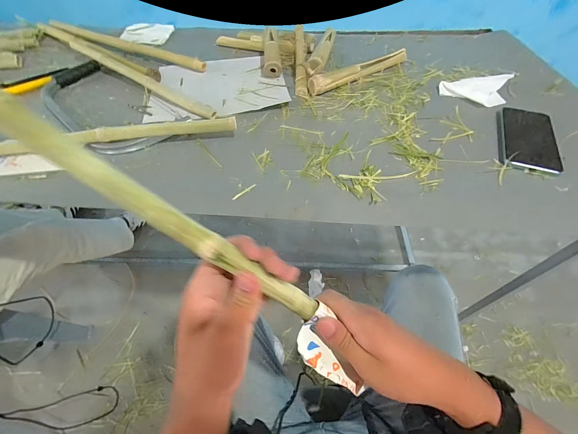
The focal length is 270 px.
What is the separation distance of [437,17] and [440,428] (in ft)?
4.800

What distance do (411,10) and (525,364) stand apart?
1495 mm

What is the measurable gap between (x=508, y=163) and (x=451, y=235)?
1.168m

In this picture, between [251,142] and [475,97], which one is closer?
[251,142]

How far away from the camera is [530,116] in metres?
0.462

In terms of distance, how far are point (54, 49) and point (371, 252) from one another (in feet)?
4.258

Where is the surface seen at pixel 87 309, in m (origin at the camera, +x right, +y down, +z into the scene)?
(-0.944, 0.432, 1.253)

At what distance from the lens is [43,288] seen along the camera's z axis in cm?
113.2

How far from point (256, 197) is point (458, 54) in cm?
64.2

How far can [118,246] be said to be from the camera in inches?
43.06

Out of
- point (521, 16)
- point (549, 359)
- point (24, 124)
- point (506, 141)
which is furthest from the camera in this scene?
point (521, 16)

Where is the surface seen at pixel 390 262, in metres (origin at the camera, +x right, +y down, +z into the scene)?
(0.470, 0.210, 1.246)

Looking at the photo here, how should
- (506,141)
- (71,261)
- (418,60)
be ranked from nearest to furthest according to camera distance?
(506,141), (418,60), (71,261)

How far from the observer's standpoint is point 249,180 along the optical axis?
0.389 metres

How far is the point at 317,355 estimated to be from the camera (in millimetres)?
266

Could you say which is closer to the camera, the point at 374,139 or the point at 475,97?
the point at 374,139

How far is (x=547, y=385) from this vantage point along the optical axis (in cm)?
96.8

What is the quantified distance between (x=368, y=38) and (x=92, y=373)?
4.530ft

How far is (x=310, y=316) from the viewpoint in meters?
0.256

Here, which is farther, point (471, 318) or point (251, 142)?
point (471, 318)

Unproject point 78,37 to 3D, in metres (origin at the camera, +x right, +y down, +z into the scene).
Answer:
(-0.500, -0.425, 0.636)

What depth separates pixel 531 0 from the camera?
3.567ft

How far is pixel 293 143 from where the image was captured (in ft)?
1.469
